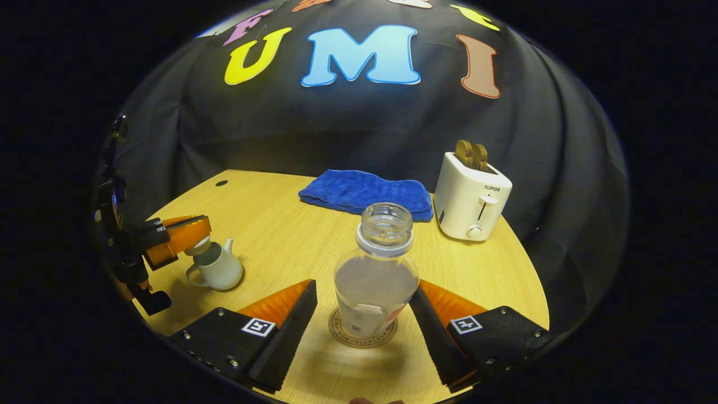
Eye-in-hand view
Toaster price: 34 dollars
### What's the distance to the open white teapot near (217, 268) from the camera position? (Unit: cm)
Somewhere near 18 centimeters.

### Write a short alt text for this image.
A robot gripper reaches around a clear bottle on a wooden table.

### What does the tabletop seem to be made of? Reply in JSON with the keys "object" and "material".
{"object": "tabletop", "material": "wood"}

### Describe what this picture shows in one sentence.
A gripper's two jaws are on either side of a clear bottle on a light wooden table, with a blue towel, a white toaster and a small pale pot nearby, and colourful letters on a dark curtain behind.

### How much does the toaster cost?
34 dollars

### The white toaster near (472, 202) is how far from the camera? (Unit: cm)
The white toaster near (472, 202) sits about 27 centimeters away.

